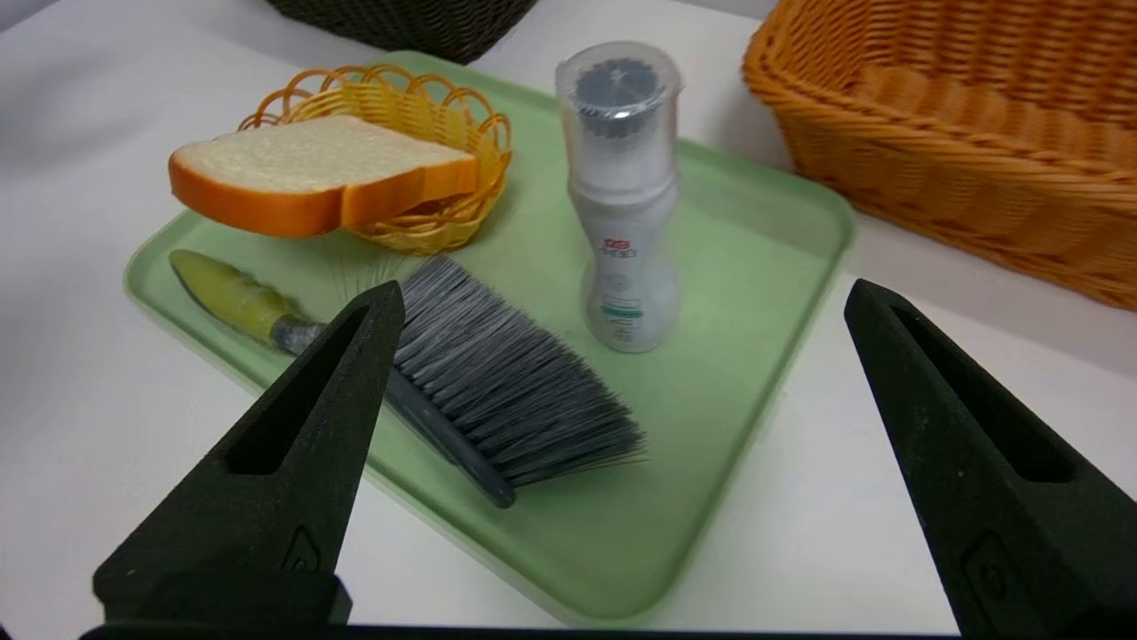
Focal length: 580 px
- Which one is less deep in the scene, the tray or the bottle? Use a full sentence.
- Between the bottle and the tray, the nearer to the camera turns out to be the bottle.
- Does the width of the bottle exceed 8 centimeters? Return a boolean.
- False
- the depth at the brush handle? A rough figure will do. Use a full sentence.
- Looking through the camera, the brush handle is about 24 centimeters away.
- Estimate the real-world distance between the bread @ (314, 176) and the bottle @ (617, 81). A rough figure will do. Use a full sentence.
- Measured point to point, the bread @ (314, 176) and the bottle @ (617, 81) are 16 centimeters apart.
